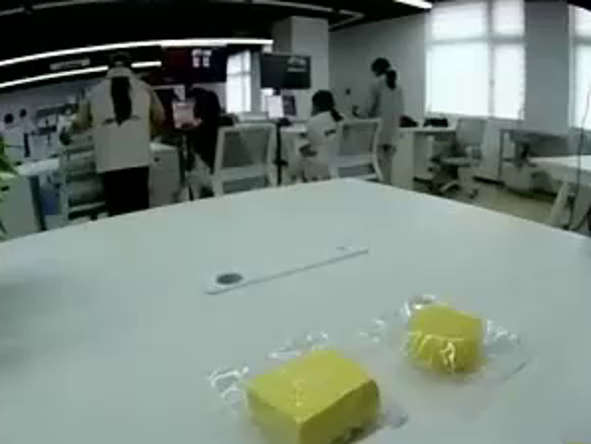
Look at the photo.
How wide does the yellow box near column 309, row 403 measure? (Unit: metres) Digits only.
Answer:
0.095
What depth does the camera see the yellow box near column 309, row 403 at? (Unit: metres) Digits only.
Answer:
0.300
